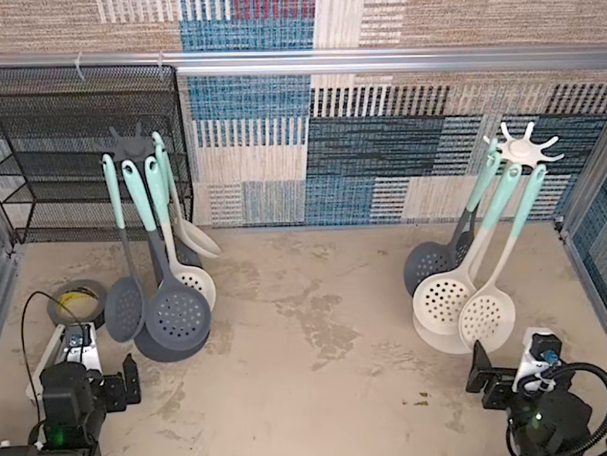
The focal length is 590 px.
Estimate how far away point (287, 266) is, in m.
1.174
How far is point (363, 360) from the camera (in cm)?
103.2
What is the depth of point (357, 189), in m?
1.202
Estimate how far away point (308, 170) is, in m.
1.163
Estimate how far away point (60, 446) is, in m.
0.746
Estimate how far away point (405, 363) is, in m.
1.028
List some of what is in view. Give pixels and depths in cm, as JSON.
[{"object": "grey skimmer", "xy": [126, 303], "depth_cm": 93.4}, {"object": "white skimmer mint handle", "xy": [199, 240], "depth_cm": 106.5}, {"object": "white skimmer", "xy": [193, 283], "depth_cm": 95.5}, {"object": "grey utensil rack stand", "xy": [134, 148], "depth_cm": 76.2}, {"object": "black mesh shelf rack", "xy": [42, 132], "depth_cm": 108.2}]
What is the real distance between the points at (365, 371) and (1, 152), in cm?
78.2
